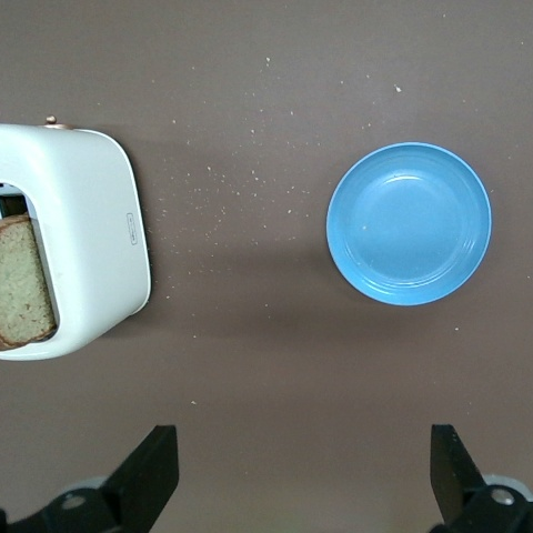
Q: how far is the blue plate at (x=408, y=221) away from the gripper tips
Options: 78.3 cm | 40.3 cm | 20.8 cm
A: 40.3 cm
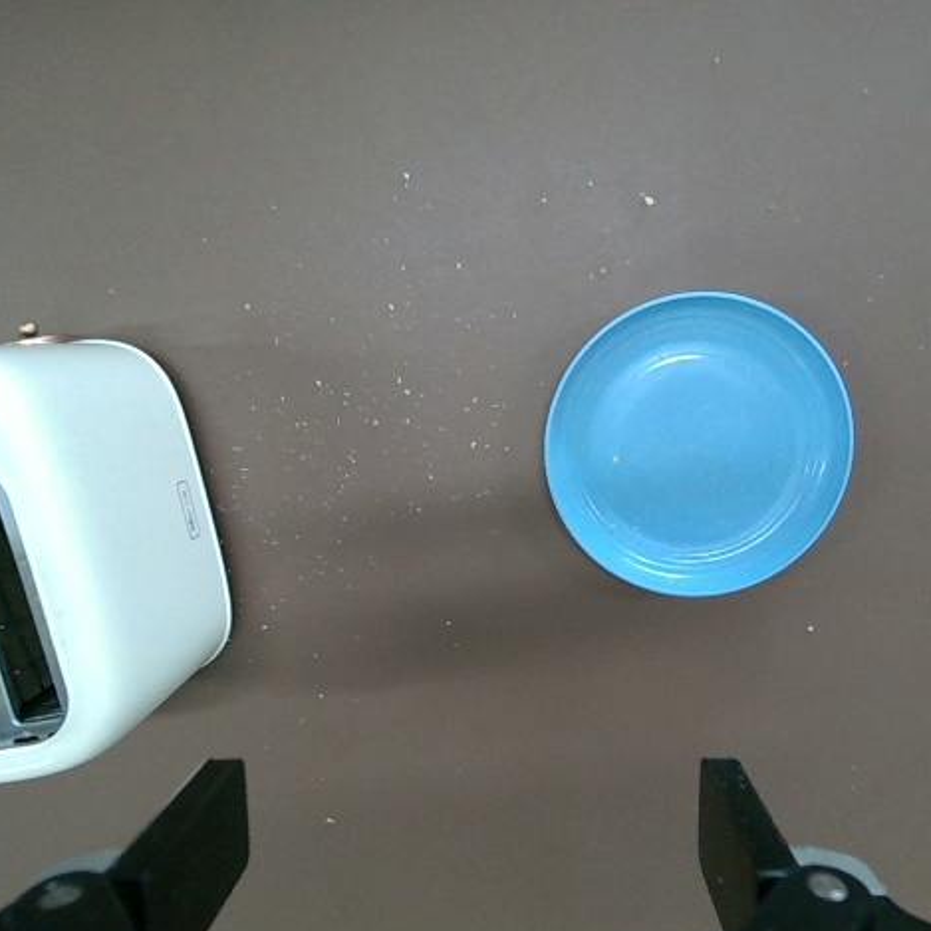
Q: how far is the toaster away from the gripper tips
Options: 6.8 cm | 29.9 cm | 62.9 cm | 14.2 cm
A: 29.9 cm
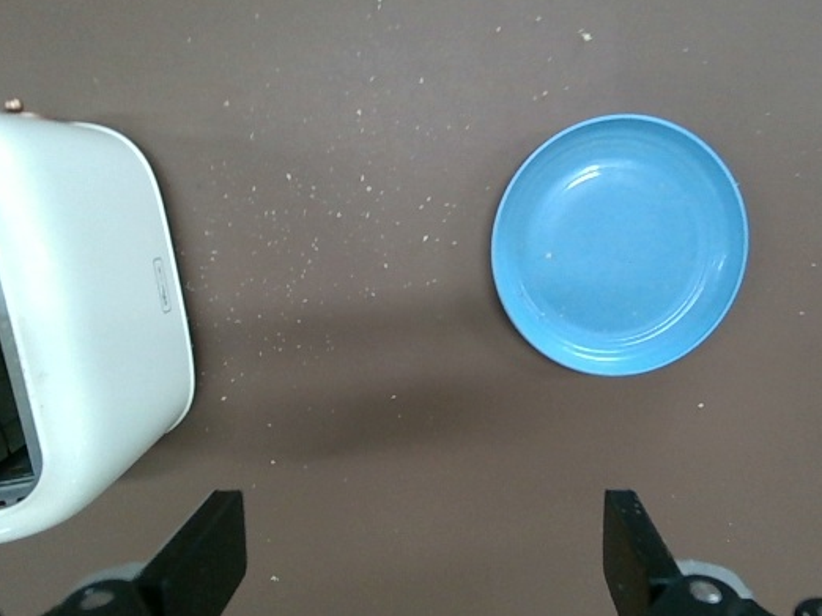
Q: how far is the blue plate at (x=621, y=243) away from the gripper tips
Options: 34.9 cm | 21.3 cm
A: 34.9 cm
